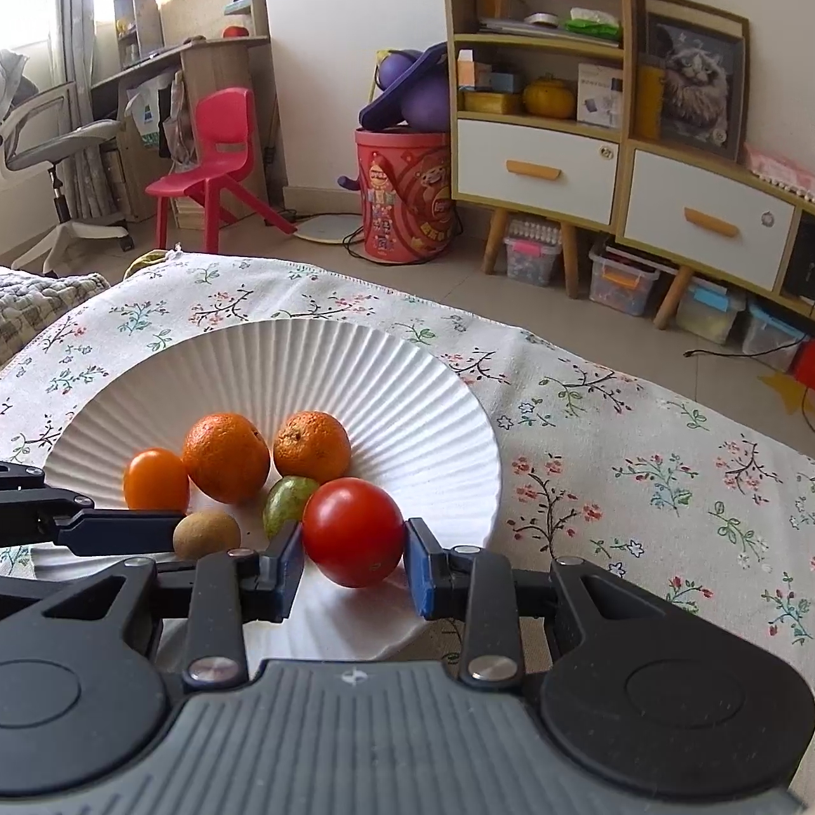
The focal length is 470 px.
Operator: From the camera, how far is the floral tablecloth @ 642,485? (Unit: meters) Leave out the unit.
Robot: 0.219
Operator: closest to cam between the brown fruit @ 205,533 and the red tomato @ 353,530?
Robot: red tomato
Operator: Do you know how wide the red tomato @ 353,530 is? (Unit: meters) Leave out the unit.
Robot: 0.030
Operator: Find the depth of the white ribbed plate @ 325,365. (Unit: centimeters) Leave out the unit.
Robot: 25.8
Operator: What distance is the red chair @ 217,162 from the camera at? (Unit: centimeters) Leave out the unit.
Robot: 126.7
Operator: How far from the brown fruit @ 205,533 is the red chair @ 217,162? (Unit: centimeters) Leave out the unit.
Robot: 143.7
